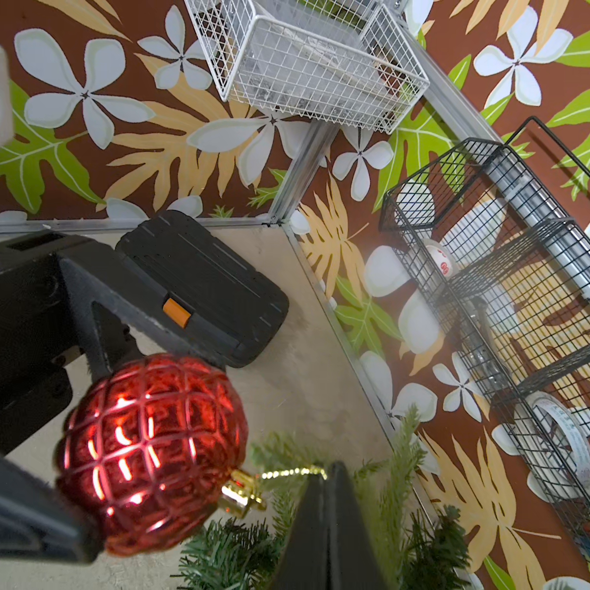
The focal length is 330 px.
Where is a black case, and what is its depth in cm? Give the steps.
Location: (171, 250)
Opposite edges: (131, 231), (268, 341)
Apparent size = √((268 − 131)² + (341 − 231)²) = 176 px
Actual size ≈ 24.2 cm
Depth = focal length × actual size ÷ apparent size = 330 × 24.2 ÷ 176 = 45.4 cm
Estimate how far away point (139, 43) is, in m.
0.395
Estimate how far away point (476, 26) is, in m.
0.414
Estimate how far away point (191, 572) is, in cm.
19.5
